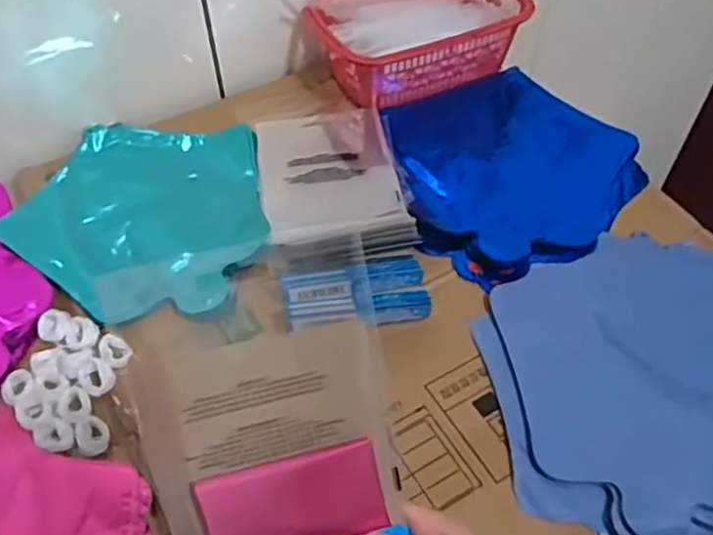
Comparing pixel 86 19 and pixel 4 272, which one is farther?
pixel 86 19

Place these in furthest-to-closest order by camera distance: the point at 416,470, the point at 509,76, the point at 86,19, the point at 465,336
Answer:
the point at 509,76, the point at 86,19, the point at 465,336, the point at 416,470

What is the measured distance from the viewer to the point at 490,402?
0.519 m

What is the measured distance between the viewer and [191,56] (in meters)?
0.737

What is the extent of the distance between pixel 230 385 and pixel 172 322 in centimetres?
7.2

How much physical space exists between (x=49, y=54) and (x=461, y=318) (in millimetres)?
453

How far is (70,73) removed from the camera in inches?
26.68

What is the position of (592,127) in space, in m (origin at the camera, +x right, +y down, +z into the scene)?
(0.243, -0.144, 0.723)

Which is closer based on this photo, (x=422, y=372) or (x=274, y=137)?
(x=422, y=372)

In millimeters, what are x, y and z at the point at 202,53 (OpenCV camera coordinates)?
(-162, -225, 738)

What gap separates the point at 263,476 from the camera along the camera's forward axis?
33.8 cm

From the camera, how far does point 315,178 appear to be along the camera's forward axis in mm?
653

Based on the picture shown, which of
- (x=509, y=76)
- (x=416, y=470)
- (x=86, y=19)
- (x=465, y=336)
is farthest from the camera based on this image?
(x=509, y=76)

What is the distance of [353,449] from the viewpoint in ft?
1.129

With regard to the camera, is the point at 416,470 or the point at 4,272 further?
the point at 4,272

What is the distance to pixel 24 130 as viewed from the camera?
26.15 inches

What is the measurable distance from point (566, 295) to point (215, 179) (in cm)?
34.0

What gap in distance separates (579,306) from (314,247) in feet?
0.742

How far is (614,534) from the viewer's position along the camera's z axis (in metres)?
0.462

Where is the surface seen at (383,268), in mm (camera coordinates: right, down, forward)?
(22, 2, 559)

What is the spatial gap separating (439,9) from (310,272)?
40.1 centimetres

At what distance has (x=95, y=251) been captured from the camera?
23.57 inches

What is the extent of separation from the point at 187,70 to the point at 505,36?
33.4cm
